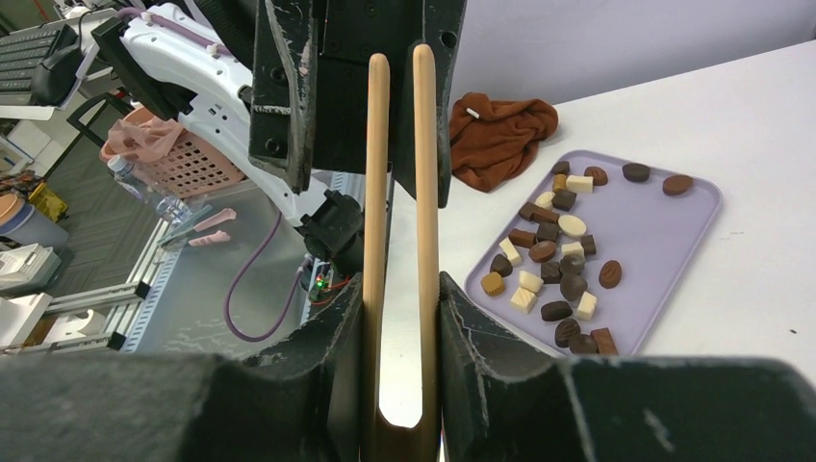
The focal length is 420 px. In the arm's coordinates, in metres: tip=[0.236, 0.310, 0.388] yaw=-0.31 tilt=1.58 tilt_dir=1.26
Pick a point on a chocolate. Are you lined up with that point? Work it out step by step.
Chocolate: at (556, 310)
Going straight down, the gripper lands: below the image
Gap right in the image ≈ 0.071 m
Gap up in the image ≈ 0.164 m
Image right, in the arm's axes = (cos(yaw), sin(yaw)) = (cos(-0.31), sin(-0.31)) = (0.952, -0.305)
Image up, in the arm's axes = (-sin(yaw), cos(yaw)) = (0.305, 0.952)
Move = gap right × image right + gap up × image up = 0.071 × (0.952, -0.305) + 0.164 × (0.305, 0.952) = (0.118, 0.134) m
Target = tip + move = (0.236, 0.310) + (0.118, 0.134) = (0.354, 0.444) m
Length of the move = √(0.118² + 0.134²) = 0.179 m
Lined up (within 0.02 m)? 0.179 ≥ 0.02, so no
